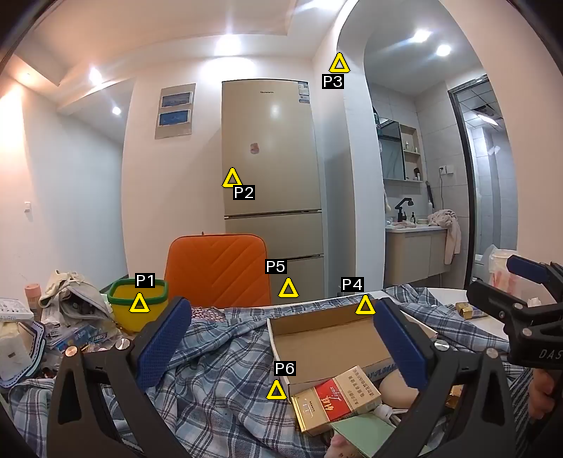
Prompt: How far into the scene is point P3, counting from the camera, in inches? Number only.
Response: 46.1

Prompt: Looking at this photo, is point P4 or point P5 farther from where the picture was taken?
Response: point P5

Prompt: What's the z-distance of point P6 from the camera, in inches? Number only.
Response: 9.3

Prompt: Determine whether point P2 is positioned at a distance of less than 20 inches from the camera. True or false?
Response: False

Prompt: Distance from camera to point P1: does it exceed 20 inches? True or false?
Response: False

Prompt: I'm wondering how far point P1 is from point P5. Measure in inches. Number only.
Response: 35.4

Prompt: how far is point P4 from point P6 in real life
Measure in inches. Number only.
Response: 10.4

